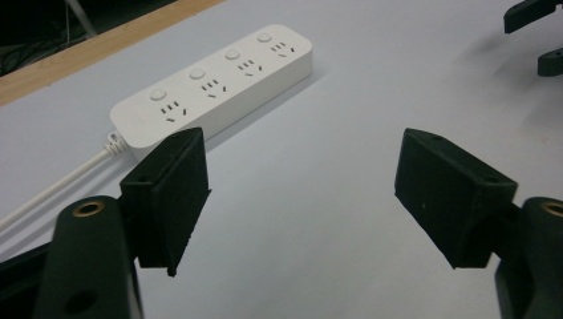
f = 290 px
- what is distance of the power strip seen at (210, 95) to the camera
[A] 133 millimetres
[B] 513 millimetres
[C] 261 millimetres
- C
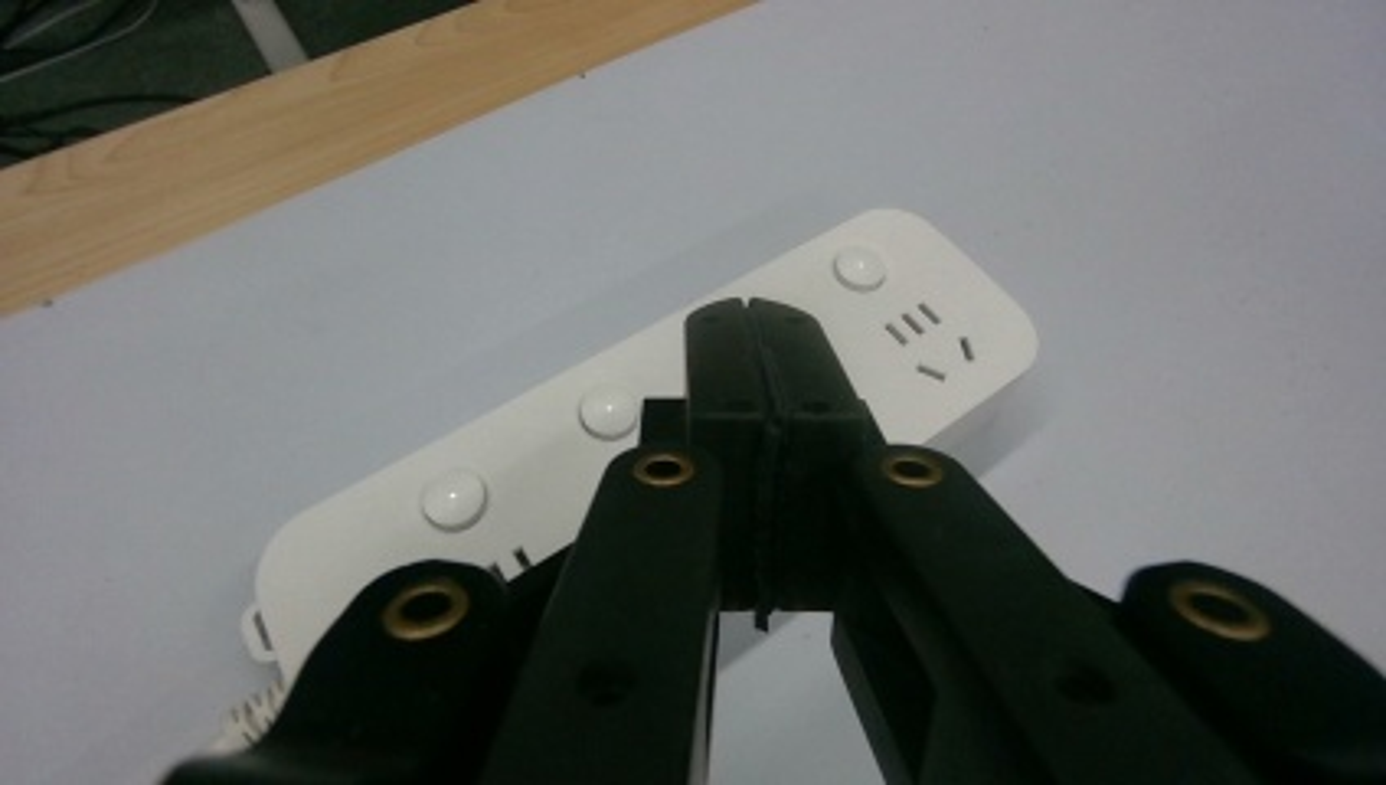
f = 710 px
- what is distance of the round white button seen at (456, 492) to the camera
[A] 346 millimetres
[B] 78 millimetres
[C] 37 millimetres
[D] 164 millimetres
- D
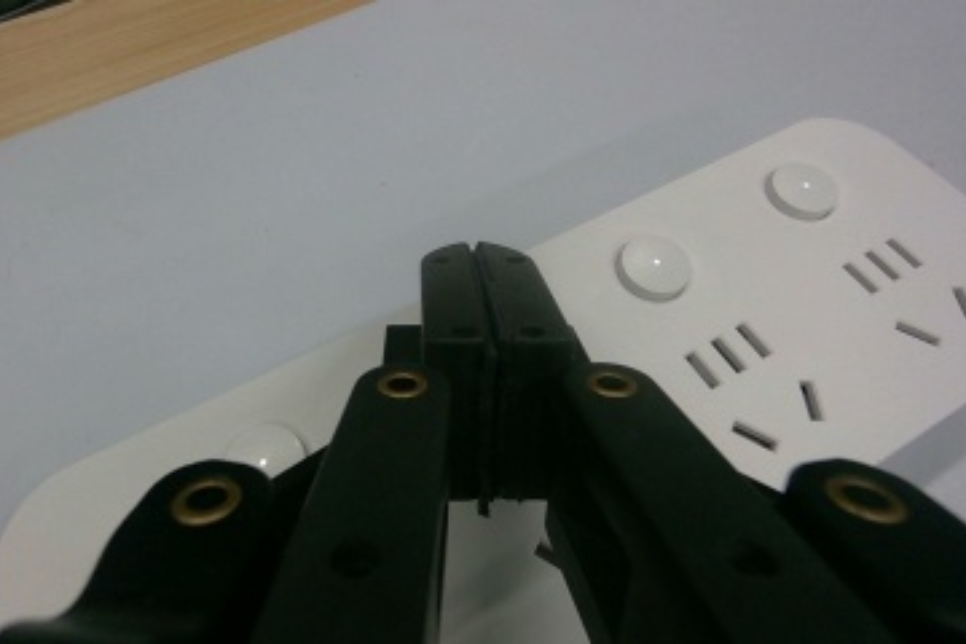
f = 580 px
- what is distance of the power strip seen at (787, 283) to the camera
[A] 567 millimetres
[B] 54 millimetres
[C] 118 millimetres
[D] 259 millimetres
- C
